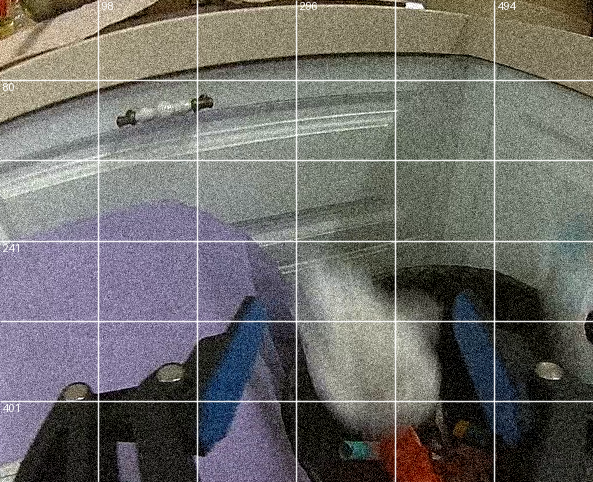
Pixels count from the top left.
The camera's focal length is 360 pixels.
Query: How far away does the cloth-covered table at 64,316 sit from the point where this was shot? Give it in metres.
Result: 0.224m
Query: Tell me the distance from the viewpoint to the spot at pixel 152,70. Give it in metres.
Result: 0.343m
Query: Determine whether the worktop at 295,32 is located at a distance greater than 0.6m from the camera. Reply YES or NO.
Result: NO
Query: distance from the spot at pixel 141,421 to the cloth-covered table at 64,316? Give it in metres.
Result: 0.207m
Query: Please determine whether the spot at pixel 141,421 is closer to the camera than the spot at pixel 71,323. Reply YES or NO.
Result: YES
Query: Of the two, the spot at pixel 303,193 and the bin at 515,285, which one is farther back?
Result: the spot at pixel 303,193
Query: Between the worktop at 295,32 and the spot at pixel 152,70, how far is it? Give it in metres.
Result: 0.169m
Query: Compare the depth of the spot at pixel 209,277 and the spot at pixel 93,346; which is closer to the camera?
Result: the spot at pixel 93,346
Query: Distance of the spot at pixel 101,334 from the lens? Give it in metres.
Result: 0.211m
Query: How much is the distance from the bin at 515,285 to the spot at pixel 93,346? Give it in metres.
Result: 0.372m
